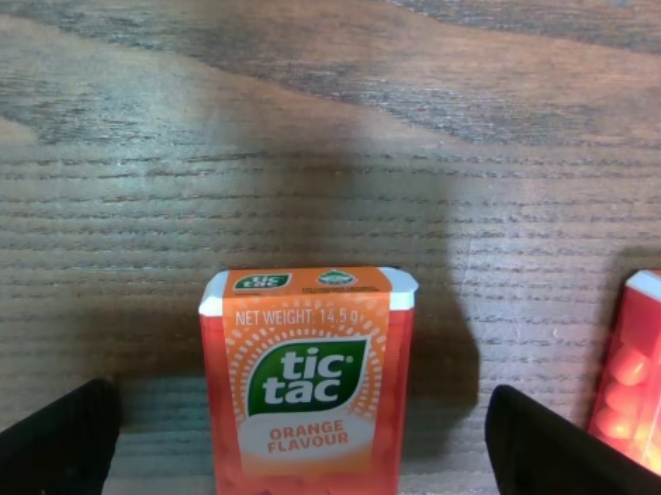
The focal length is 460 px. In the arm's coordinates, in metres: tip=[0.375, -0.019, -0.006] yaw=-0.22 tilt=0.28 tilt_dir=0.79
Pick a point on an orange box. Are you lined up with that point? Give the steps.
Orange box: at (308, 376)
Going straight down, the gripper lands at: (293, 411)
Error right in the image ≈ 0.002 m
Error up in the image ≈ 0.014 m
Image right, in the arm's axes = (cos(yaw), sin(yaw)) = (cos(-0.22), sin(-0.22)) = (0.976, -0.218)
Image up, in the arm's axes = (-sin(yaw), cos(yaw)) = (0.218, 0.976)
Move = error right × image right + error up × image up = 0.002 × (0.976, -0.218) + 0.014 × (0.218, 0.976) = (0.005, 0.013) m
Target = tip + move = (0.375, -0.019) + (0.005, 0.013) = (0.380, -0.006) m
Distance to move = √(0.005² + 0.013²) = 0.014 m
Lined up (within 0.02 m)? 0.014 < 0.02, so yes
